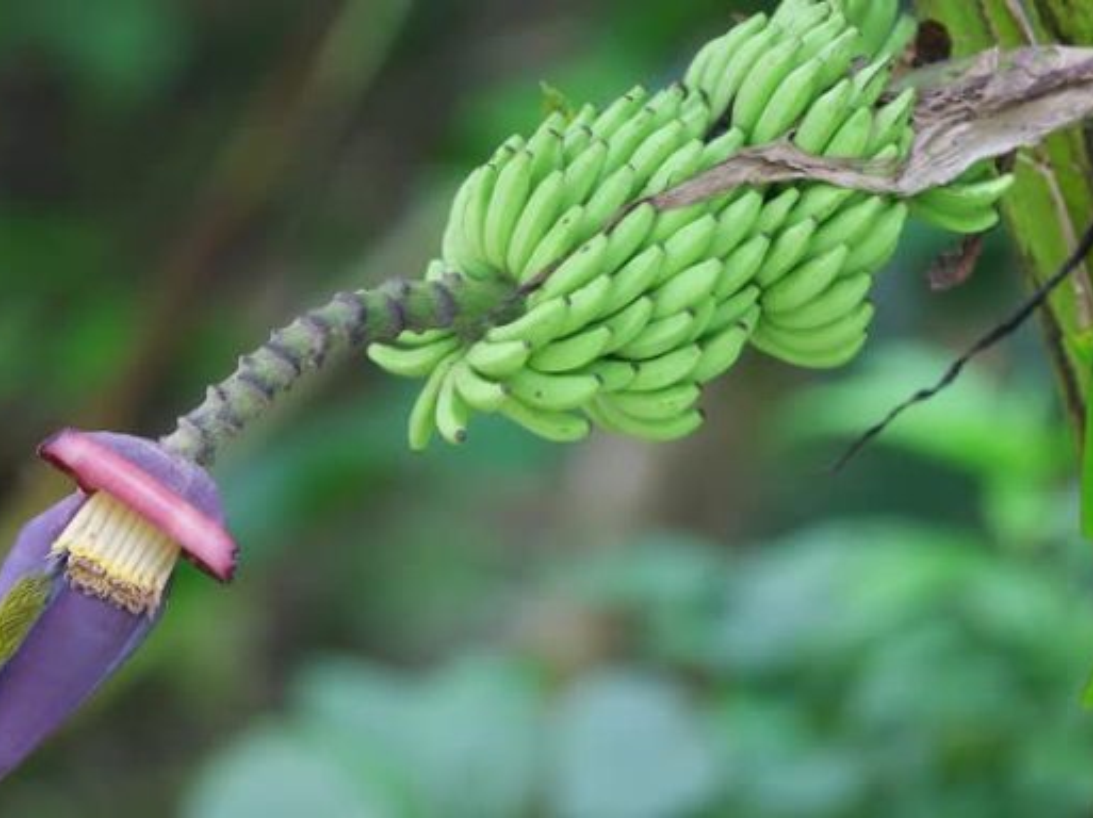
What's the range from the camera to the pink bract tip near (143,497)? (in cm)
178
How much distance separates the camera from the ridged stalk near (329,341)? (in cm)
184
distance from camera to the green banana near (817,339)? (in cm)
209
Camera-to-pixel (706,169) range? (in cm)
205
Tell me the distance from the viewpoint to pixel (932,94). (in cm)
208
